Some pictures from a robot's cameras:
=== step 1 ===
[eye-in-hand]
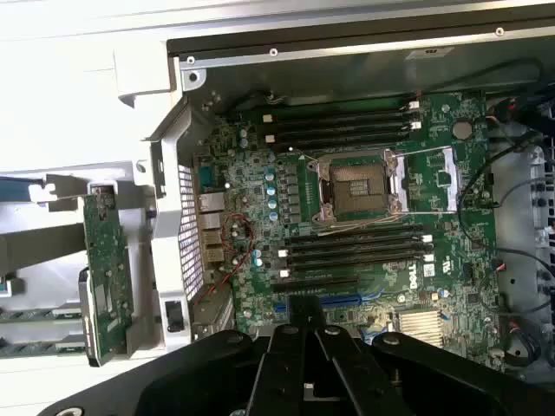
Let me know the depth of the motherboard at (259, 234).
36.1 centimetres
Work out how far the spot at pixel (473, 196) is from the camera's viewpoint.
36.0 centimetres
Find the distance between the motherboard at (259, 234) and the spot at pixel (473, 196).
23.0 centimetres
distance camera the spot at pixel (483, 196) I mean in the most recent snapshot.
36.0 centimetres
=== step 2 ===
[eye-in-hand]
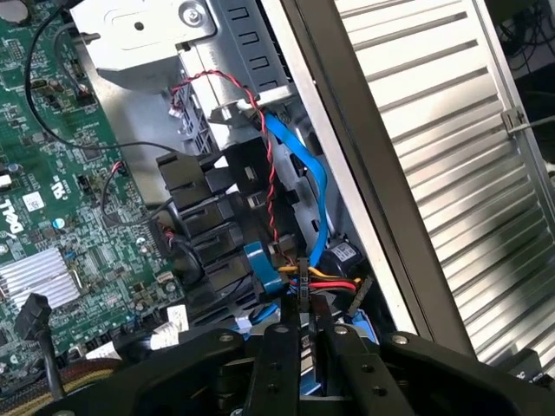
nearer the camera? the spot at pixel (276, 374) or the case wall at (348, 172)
the spot at pixel (276, 374)
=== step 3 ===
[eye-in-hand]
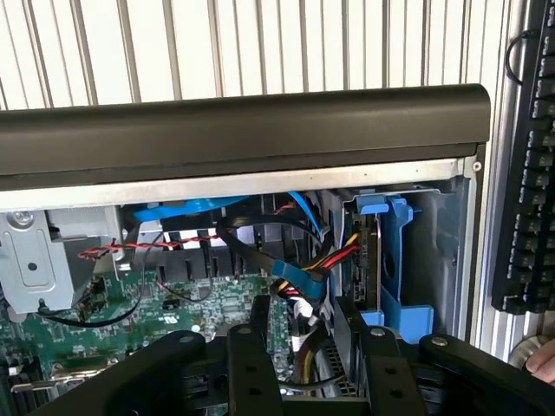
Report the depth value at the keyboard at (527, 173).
34.3 centimetres
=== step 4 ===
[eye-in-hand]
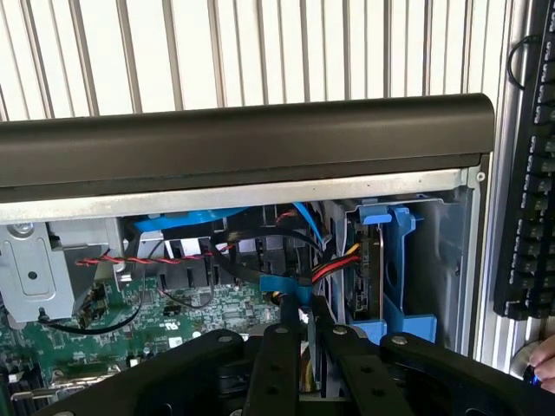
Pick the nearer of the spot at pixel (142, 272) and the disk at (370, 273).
the disk at (370, 273)
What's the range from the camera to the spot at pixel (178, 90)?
32.3 centimetres
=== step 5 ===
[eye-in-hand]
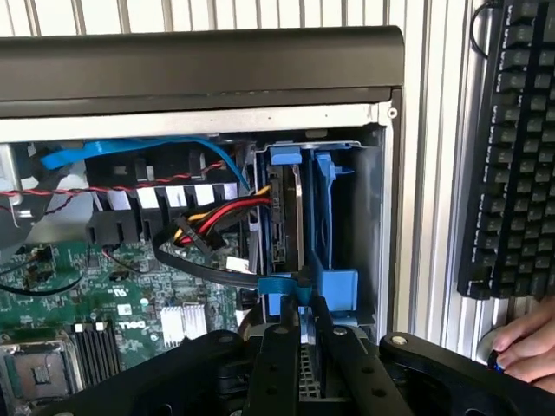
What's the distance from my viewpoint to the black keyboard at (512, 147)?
32.5 centimetres
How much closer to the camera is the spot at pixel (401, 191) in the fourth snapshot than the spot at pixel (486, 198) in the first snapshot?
18.0 centimetres
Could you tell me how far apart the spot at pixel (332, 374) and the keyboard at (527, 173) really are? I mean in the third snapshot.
27.8 centimetres
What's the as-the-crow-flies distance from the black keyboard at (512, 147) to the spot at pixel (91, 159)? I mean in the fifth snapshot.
36.7 centimetres
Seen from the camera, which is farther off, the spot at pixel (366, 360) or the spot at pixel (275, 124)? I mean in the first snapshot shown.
the spot at pixel (275, 124)
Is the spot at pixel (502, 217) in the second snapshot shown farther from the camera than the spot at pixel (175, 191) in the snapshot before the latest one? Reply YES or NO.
YES
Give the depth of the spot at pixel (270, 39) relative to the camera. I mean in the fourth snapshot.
31.9 centimetres
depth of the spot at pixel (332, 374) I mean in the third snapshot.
29.8 centimetres
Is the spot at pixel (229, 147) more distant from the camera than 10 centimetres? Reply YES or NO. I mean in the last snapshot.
YES
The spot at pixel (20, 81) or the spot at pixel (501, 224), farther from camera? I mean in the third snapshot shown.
the spot at pixel (501, 224)
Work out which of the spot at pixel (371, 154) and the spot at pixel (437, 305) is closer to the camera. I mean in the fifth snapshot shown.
the spot at pixel (371, 154)
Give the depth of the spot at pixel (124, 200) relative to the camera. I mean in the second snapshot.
29.2 centimetres
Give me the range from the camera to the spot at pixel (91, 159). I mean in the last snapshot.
23.3 centimetres
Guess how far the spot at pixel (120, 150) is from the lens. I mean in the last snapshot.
17.6 centimetres
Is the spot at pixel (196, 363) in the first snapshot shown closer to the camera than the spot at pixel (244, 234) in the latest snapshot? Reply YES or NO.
YES
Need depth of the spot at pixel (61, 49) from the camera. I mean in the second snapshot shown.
28.3 centimetres
